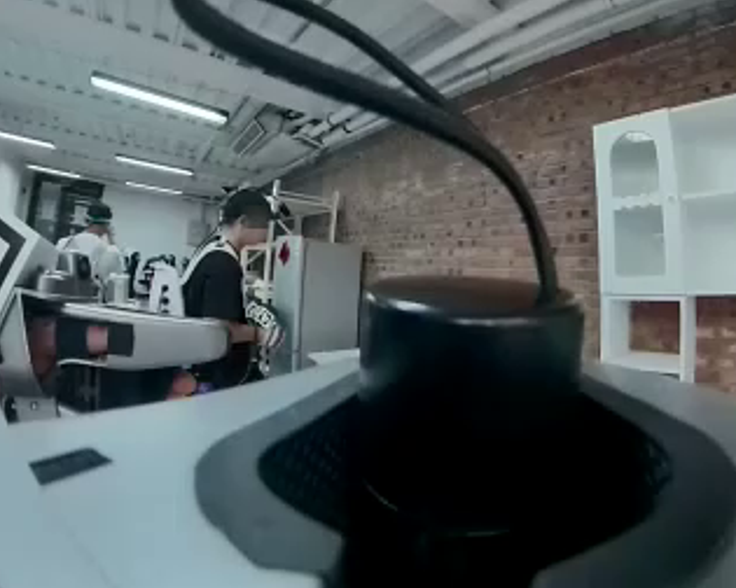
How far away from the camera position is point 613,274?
1007mm

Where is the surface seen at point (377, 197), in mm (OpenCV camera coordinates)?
(56, -771, 2809)

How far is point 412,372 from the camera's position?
0.256 feet

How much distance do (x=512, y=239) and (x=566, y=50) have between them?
1069mm

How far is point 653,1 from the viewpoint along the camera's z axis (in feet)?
2.495

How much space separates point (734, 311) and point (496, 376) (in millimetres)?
1478

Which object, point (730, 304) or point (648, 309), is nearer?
point (730, 304)

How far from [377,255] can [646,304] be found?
1.993 meters

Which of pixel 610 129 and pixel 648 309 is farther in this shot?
pixel 648 309

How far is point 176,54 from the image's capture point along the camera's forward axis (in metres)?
2.308

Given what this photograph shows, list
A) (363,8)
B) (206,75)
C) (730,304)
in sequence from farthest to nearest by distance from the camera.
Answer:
1. (206,75)
2. (363,8)
3. (730,304)

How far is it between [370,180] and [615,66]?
2.122 meters

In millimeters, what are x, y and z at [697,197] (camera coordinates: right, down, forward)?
(980, -235, 732)

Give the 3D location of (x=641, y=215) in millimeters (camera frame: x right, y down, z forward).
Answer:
(877, -211, 897)

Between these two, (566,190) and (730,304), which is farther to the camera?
(566,190)

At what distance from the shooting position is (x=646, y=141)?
0.837m

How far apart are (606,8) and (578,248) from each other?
109.8 cm

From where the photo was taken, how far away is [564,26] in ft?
3.501

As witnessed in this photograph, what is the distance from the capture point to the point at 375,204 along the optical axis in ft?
9.322

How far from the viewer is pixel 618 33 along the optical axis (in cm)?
104.0

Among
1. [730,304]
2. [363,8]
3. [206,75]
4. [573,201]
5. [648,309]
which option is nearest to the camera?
[730,304]

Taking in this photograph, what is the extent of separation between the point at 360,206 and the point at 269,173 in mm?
2485

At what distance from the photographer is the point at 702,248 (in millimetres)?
883
